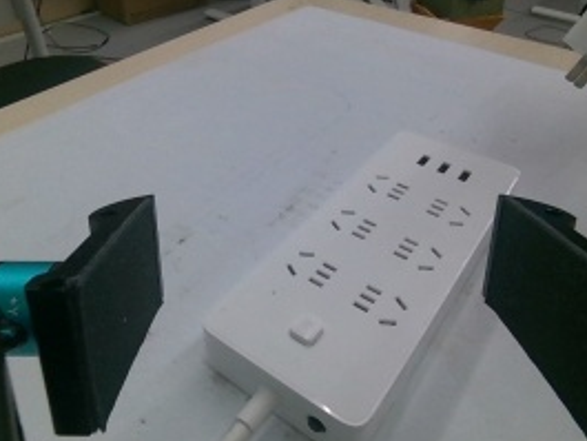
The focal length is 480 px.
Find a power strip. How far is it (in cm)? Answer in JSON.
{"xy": [322, 326], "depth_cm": 21.3}
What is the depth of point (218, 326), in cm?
21.4
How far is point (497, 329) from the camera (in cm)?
25.2
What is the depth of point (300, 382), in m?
0.194
